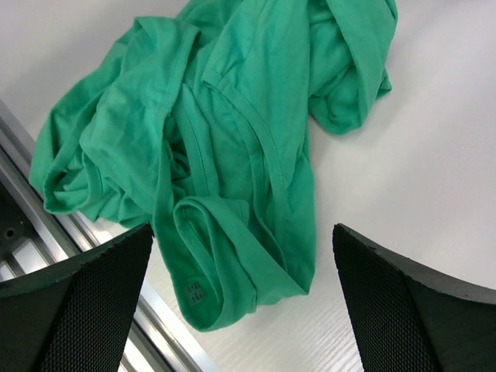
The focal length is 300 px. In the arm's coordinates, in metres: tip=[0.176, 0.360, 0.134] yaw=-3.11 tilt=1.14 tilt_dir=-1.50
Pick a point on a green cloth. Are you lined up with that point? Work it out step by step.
Green cloth: at (181, 137)
Going straight down, the gripper lands at: (250, 242)
Gap right in the picture ~ -0.054 m
Gap up in the picture ~ 0.081 m
Picture right, in the arm's axes = (cos(yaw), sin(yaw)) = (cos(-3.11), sin(-3.11)) = (-1.000, -0.032)
Picture up, in the arm's axes = (-sin(yaw), cos(yaw)) = (0.032, -1.000)
Move = gap right * picture right + gap up * picture up = -0.054 * (-1.000, -0.032) + 0.081 * (0.032, -1.000) = (0.057, -0.079) m
Goal = tip + move = (0.176, 0.360) + (0.057, -0.079) = (0.233, 0.281) m
Length of the move = sqrt(0.057**2 + (-0.079)**2) = 0.097 m
Lined up (within 0.02 m)? 0.097 >= 0.02, so no
